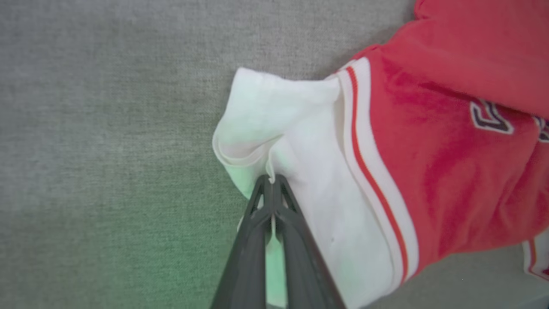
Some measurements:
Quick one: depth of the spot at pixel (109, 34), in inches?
Roughly 3.9 in.

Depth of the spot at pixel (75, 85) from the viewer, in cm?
Roughly 9.5 cm.

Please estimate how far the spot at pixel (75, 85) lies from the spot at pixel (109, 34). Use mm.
Roughly 30 mm.

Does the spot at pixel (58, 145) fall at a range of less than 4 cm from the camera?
No.

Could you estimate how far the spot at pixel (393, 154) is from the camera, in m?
Roughly 0.119 m.

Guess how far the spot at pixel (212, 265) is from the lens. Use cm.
Roughly 10.8 cm.

